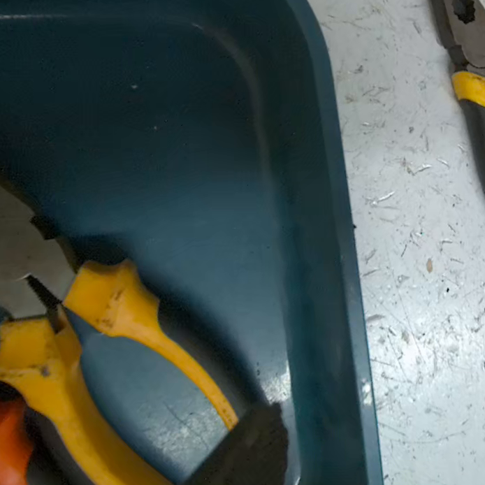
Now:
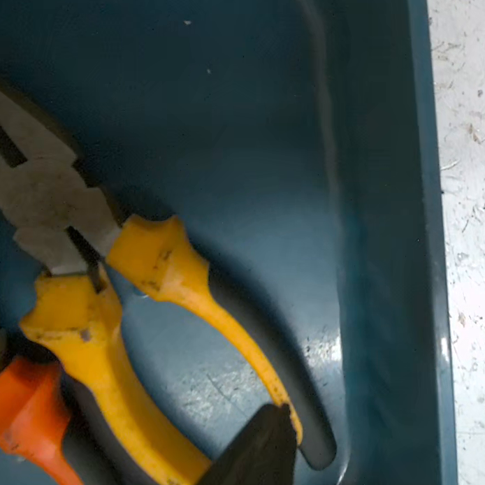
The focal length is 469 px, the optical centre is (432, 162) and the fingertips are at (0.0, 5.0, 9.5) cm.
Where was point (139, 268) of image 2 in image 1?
[93, 308]
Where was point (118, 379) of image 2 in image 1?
[77, 409]
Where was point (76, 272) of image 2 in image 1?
[36, 315]
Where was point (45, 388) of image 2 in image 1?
[9, 421]
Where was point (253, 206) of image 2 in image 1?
[200, 246]
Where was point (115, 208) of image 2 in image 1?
[71, 256]
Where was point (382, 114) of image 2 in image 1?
[307, 161]
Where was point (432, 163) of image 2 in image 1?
[344, 203]
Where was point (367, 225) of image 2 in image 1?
[306, 257]
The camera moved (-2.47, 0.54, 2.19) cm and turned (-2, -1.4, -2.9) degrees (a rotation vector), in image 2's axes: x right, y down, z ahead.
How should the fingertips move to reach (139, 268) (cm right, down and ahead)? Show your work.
In image 1: (93, 308)
Lens distortion: small
With the camera's turn undone = (93, 308) rotated by (2, 1.4, 2.9) degrees = (107, 271)
Parallax in x = 107 - 139 = -32 px
Pixels from centre = 107 - 432 = -325 px
Depth = (focal length * move right - pixels from centre * move ahead) / parallax = (469 * (-2.47) - (-325) * 2.19) / (-32) = (-1158.43 - (-711.75)) / (-32) = -446.68 / (-32) = 14.0 cm
Right of the camera ~ -8.8 cm
Down from the camera ~ 3.0 cm
From the fingertips = (right, down, depth) - fingertips = (-8.8, 3.0, 14.0) - (0.0, 5.0, 9.5) = (-8.8, -2.0, 4.5) cm
Between the fingers? no
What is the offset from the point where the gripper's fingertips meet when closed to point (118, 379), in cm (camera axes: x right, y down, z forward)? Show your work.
In image 1: (77, 409)
Lens distortion: small
With the camera's turn undone = (77, 409) rotated by (2, 1.4, 2.9) degrees = (89, 367)
Parallax in x = 89 - 118 = -29 px
Pixels from centre = 89 - 432 = -343 px
Depth = (focal length * move right - pixels from centre * move ahead) / parallax = (469 * (-2.47) - (-343) * 2.19) / (-29) = (-1158.43 - (-751.17)) / (-29) = -407.26 / (-29) = 14.0 cm
Right of the camera ~ -9.4 cm
Down from the camera ~ 6.1 cm
From the fingertips = (right, down, depth) - fingertips = (-9.4, 6.1, 14.0) - (0.0, 5.0, 9.5) = (-9.4, 1.1, 4.5) cm
Between the fingers? no
